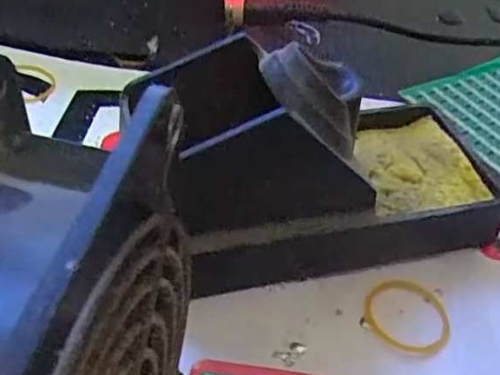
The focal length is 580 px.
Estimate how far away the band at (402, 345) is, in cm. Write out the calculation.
Edge pixels: (362, 318), (448, 318)
Actual span: about 3.3 cm
Span in the image = 448 - 362 = 86 px
Depth = focal length * actual span / span in the image = 580 * 3.3 / 86 = 22.3 cm
